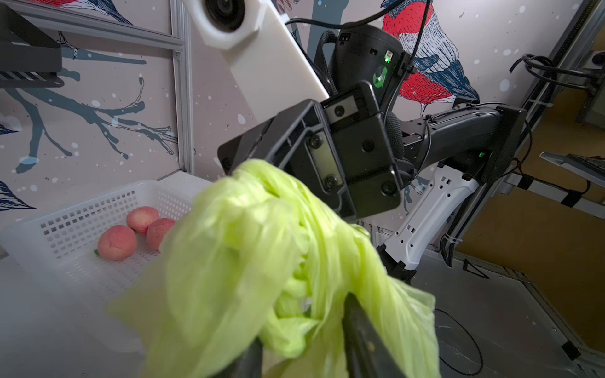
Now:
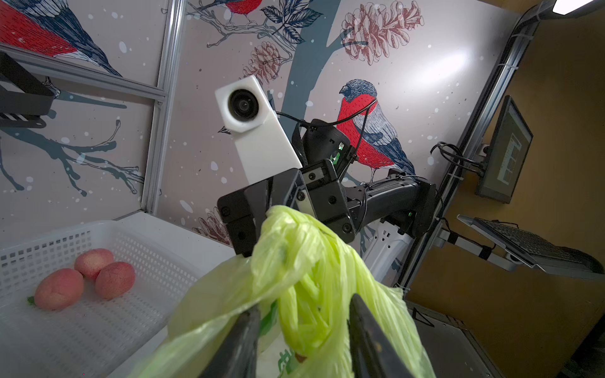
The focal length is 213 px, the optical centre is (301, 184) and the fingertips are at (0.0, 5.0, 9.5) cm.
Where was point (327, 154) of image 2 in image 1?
[367, 74]
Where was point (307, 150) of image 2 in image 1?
[336, 74]
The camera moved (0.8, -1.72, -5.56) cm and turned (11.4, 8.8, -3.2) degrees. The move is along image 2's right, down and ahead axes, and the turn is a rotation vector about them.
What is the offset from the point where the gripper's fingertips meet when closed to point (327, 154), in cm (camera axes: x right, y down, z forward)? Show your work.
Same point in image 1: (367, 74)
Lens distortion: small, but non-square pixels can throw off triangulation
Depth by eye: about 25.0 cm
Right of the camera: about 3.1 cm
Down from the camera: about -3.3 cm
Offset = (right, down, depth) - fingertips = (3.1, -3.3, 25.0) - (0.0, 5.0, 9.5) = (3.1, -8.3, 15.5) cm
Would closing now pinch that exact spot? no
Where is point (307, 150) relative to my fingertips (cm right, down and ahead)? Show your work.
Same point in image 1: (336, 74)
Lens distortion: small, but non-square pixels can throw off triangulation
Depth by eye: about 25.8 cm
Right of the camera: about 0.8 cm
Down from the camera: about -3.9 cm
Offset = (right, down, depth) - fingertips = (0.8, -3.9, 25.8) - (0.0, 5.0, 9.5) = (0.8, -8.9, 16.3) cm
Would closing now pinch that exact spot? no
